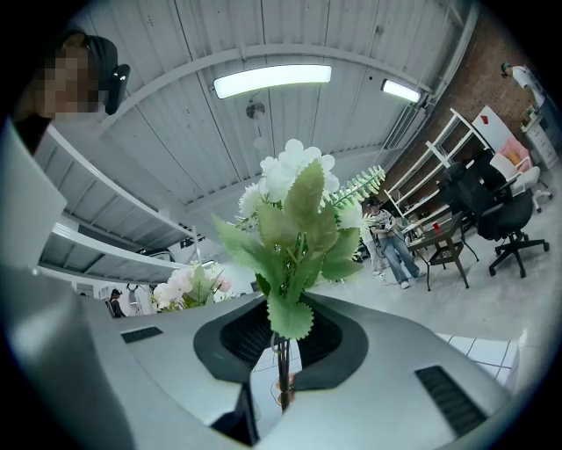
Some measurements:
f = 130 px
3D dist the spot at 184,232 to the spot at 194,178 ... 112 centimeters
camera proximity the spot at 378,163 vs the spot at 287,307 ... the spot at 287,307
the spot at 184,232 z distance from camera ... 129 centimeters
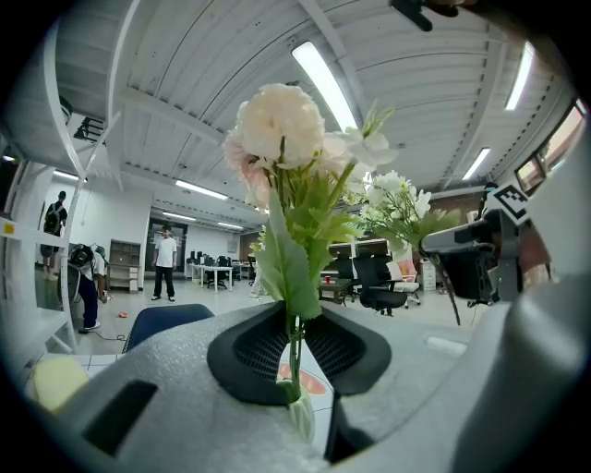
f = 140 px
3D dist the spot at 214,120 to the spot at 186,128 ... 43 centimeters
camera proximity the spot at 214,120 vs the spot at 198,248 ... the spot at 214,120
the spot at 186,128 z distance from camera ... 139 centimeters
